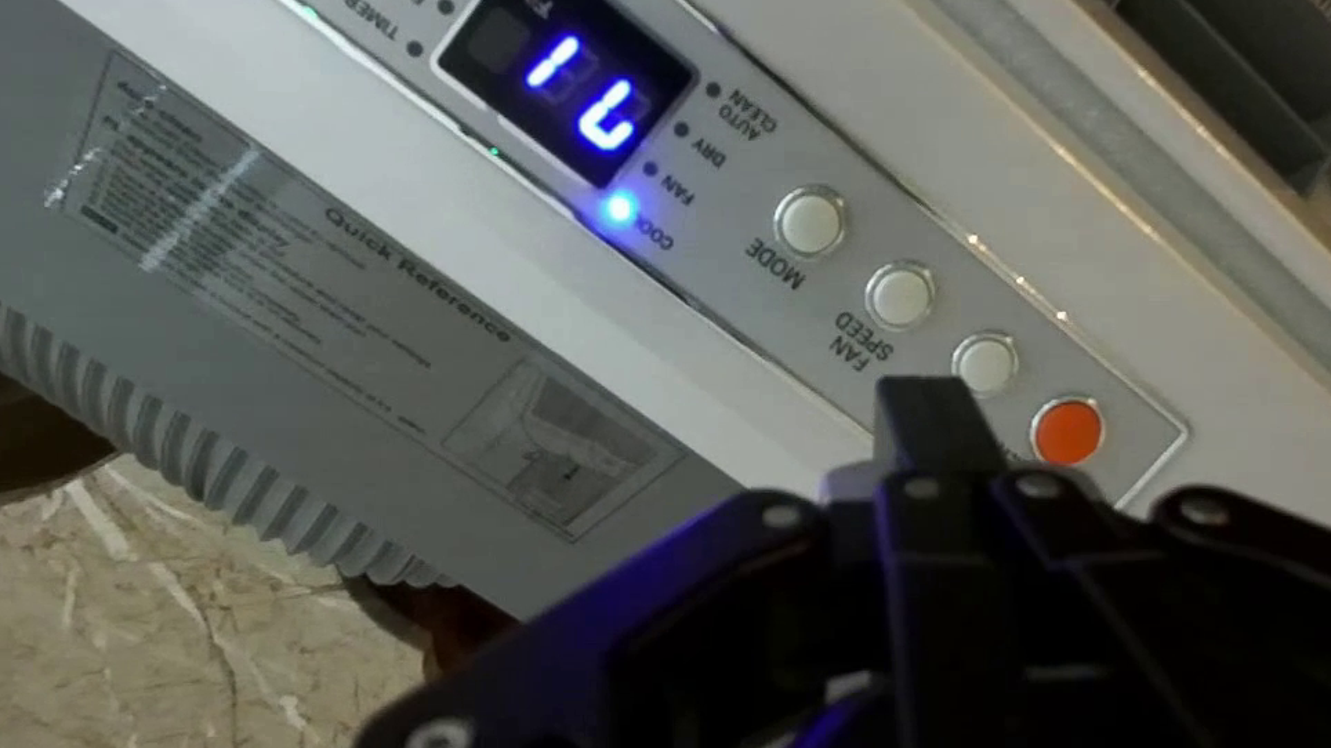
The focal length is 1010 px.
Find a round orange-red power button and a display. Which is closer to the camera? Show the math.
Round orange-red power button: at (1067, 425), depth ~ 22.7 cm
Display: at (547, 53), depth ~ 19.4 cm
Depths: 19.4 < 22.7
Closer: display
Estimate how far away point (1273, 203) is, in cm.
22.7
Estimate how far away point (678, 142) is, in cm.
20.1
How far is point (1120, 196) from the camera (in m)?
0.217
